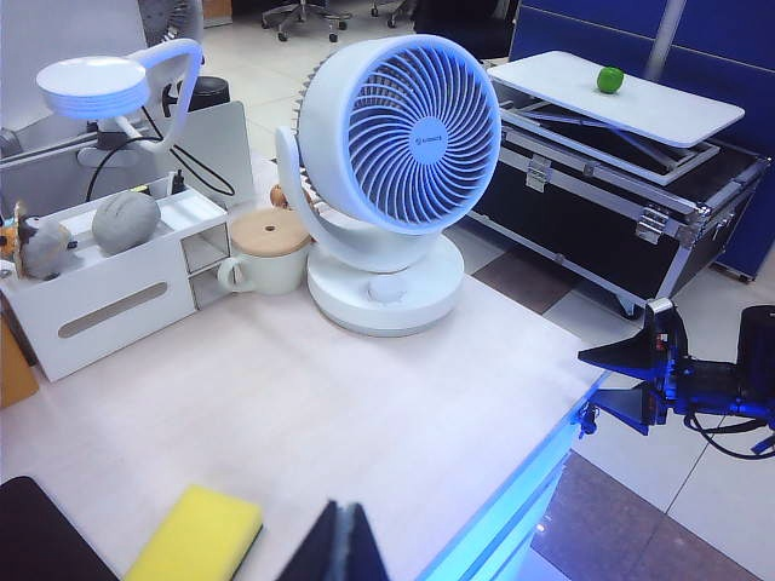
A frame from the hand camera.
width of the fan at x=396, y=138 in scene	23.2 centimeters
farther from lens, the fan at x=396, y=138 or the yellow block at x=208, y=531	the fan
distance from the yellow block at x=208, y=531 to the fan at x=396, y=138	38.9 centimeters
